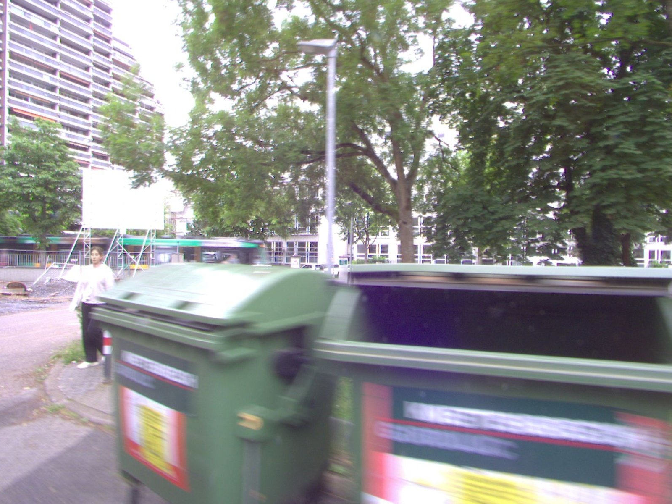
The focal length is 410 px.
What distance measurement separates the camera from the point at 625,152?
37.7ft

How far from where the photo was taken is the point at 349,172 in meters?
15.7

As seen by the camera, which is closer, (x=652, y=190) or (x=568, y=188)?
(x=652, y=190)

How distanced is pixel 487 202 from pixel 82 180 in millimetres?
28055

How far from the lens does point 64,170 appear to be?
29780mm

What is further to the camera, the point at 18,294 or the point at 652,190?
the point at 18,294

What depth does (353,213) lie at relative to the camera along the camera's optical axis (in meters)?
21.0

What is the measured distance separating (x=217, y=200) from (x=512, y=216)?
1039 centimetres

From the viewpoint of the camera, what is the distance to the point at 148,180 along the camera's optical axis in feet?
30.5

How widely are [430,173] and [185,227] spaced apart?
51.1m

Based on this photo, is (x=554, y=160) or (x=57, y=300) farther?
(x=57, y=300)

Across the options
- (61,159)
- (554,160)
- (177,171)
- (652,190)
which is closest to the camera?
(177,171)

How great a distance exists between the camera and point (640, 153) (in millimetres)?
11095

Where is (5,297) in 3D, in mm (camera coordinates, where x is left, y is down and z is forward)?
(13179, 1767, 16976)

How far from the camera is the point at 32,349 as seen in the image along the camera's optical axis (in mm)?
7372

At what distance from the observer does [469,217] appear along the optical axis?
52.1 ft

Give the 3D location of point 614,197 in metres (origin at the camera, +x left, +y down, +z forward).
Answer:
(-8.17, -1.54, 11.82)

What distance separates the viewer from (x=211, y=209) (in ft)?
42.5

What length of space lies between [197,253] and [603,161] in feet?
99.4

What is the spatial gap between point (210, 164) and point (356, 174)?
21.4 feet

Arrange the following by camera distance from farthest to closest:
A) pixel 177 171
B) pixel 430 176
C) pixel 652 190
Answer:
pixel 430 176, pixel 652 190, pixel 177 171

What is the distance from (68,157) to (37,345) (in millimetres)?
29617

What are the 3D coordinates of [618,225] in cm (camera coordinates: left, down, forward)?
(-828, -74, 1180)
